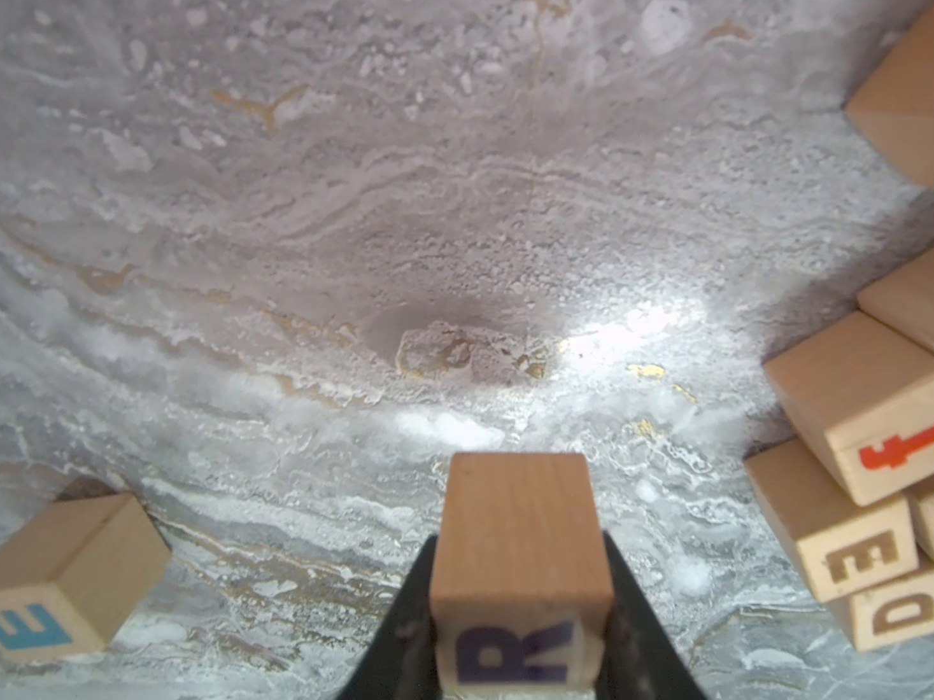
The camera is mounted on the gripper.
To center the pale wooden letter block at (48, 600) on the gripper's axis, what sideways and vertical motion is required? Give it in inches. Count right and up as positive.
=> (-5.0, -1.1)
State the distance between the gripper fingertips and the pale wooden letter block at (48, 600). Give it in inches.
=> 5.2
